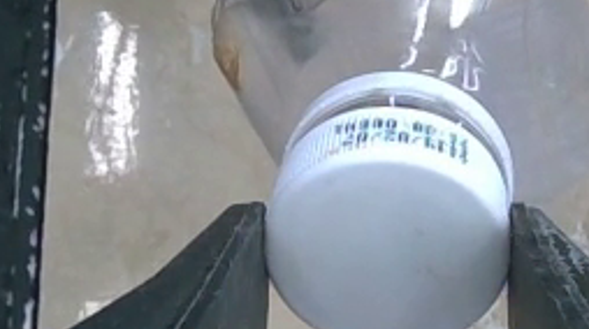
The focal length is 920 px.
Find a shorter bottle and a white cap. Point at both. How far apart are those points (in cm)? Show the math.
Shorter bottle: pixel (409, 47), depth: about 17.5 cm
White cap: pixel (388, 216), depth: about 13.5 cm
Offset in the image plane: about 2.8 cm
Depth offset = 17.5 - 13.5 = 4.0 cm
Total distance = sqrt(offset in the image plane^2 + depth offset^2) = sqrt(2.8^2 + 4.0^2) = 4.9 cm
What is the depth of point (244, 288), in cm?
10.6
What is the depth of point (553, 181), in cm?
20.7
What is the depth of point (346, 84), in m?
0.150
